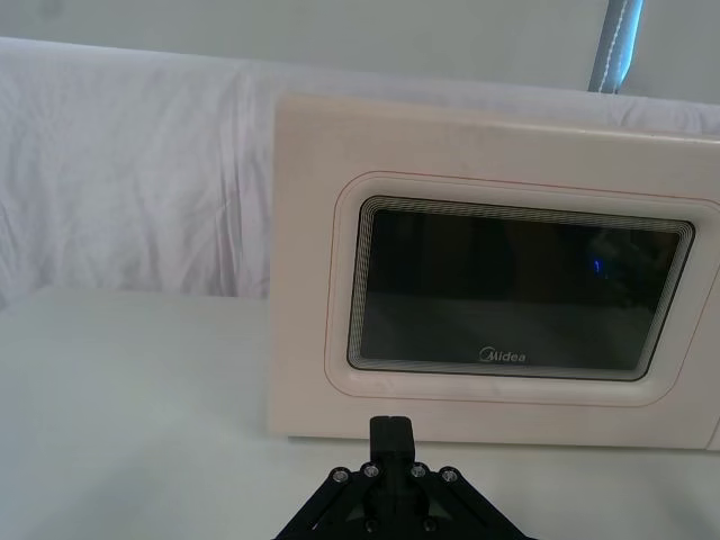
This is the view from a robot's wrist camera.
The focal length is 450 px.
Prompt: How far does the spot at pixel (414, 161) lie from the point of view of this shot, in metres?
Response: 0.26 m

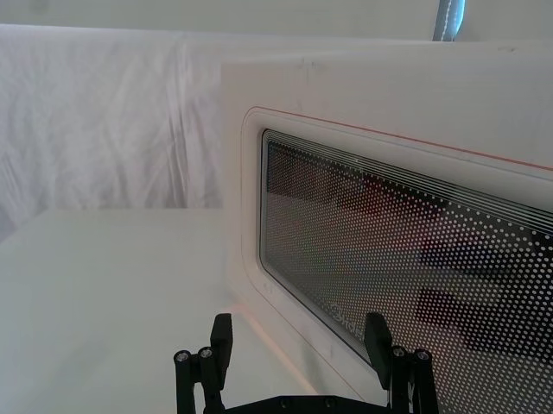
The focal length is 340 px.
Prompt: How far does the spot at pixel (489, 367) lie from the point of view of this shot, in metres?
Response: 0.16 m

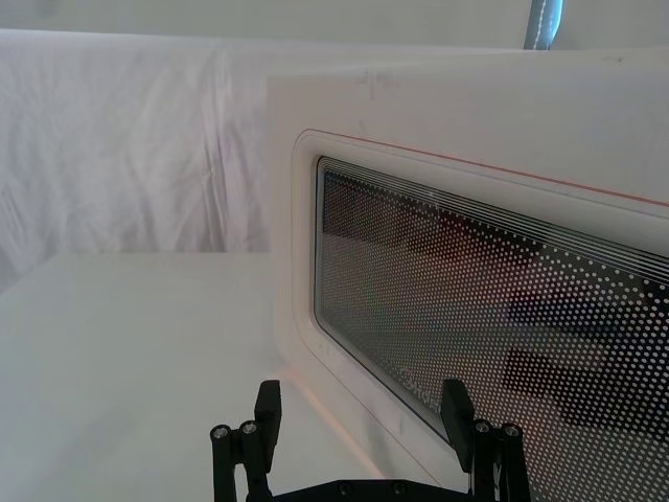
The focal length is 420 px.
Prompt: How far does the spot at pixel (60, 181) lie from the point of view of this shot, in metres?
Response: 0.64 m

